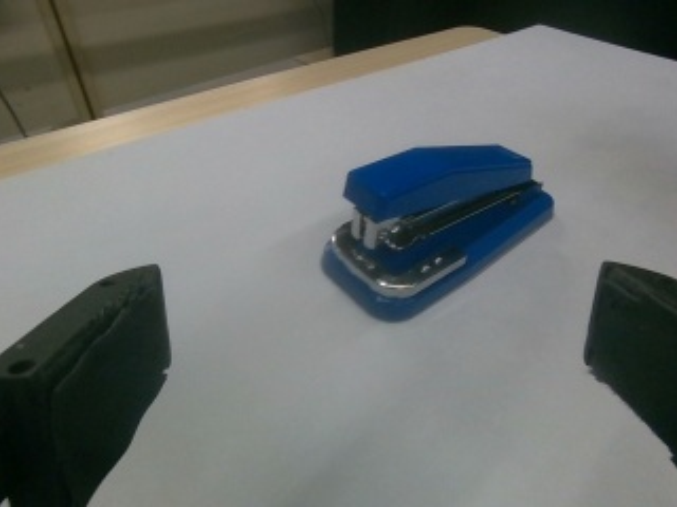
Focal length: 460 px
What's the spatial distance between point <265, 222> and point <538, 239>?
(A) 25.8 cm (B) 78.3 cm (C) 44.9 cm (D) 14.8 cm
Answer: D
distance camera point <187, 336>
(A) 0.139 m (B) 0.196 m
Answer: B
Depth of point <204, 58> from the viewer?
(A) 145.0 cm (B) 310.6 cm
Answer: A
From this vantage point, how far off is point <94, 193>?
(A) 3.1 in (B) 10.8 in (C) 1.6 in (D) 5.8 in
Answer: B
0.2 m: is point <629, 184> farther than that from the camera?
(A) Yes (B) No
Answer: A
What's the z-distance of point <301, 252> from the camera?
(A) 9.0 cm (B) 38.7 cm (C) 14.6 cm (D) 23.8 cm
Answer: D
